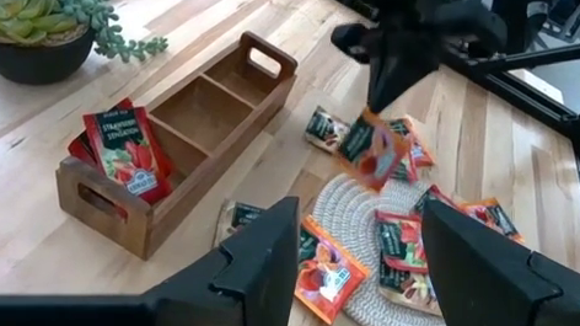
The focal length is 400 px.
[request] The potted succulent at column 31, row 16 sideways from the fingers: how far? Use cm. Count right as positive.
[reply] -25.0
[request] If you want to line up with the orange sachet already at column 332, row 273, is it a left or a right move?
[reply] left
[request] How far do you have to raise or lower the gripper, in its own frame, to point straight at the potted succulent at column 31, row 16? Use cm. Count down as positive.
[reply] -4.8
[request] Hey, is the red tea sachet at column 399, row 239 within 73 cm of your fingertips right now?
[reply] yes
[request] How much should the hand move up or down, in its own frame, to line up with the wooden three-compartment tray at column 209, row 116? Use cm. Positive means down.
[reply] 5.1
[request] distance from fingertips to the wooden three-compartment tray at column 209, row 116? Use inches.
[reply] 13.1
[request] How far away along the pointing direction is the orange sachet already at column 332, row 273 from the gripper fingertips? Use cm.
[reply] 19.2
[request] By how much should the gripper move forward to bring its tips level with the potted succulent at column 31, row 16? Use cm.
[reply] 23.1
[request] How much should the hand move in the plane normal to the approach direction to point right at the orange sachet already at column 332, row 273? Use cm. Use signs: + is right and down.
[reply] (-1.2, 16.4)
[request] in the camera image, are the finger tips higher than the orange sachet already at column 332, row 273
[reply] yes
